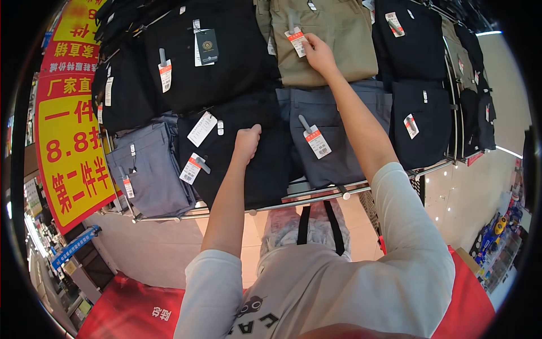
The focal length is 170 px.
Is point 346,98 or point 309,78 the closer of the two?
point 346,98

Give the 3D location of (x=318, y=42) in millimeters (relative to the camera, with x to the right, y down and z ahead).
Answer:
(117, -321, 344)

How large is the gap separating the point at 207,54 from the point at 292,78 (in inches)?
9.48

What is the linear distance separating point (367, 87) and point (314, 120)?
0.222m

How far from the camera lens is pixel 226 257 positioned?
9.39 inches

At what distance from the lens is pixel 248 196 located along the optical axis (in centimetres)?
50.0

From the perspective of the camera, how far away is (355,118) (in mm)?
318

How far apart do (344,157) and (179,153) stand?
0.496m

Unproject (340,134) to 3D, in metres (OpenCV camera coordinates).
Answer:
(0.195, -0.099, 0.465)

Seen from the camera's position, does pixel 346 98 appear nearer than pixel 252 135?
Yes

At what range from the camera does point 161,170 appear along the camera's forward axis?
491 millimetres

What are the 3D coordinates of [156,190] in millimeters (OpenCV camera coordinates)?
(-414, 77, 519)

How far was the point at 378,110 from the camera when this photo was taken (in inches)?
17.48

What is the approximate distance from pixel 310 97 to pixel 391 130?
298mm

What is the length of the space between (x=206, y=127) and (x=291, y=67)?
0.302 meters

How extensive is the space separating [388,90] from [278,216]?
65.7 centimetres

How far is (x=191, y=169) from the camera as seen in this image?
1.594 ft

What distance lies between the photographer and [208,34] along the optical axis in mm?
324

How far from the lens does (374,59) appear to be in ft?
1.240

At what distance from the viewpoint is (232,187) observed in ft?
1.143
